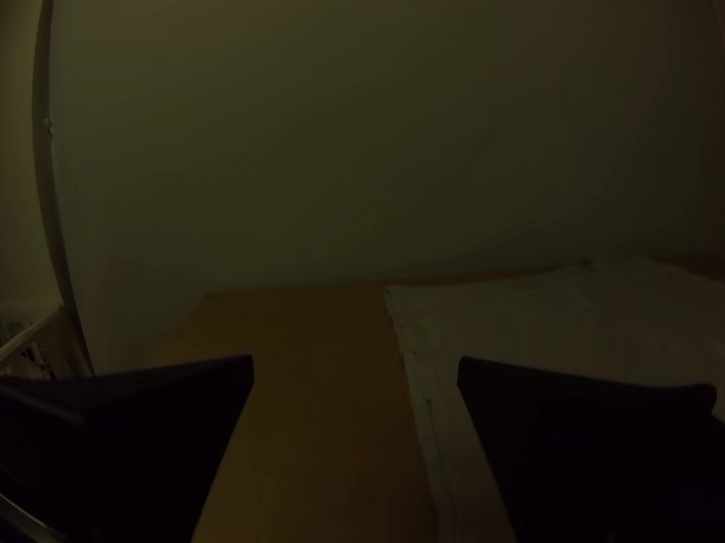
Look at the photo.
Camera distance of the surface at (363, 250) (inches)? 22.8 inches
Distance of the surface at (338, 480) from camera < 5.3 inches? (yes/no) no
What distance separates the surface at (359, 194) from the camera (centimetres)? 54.8 centimetres
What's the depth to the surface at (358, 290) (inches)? 20.9 inches
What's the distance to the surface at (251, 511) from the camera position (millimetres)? 178 millimetres
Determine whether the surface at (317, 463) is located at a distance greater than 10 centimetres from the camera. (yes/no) yes
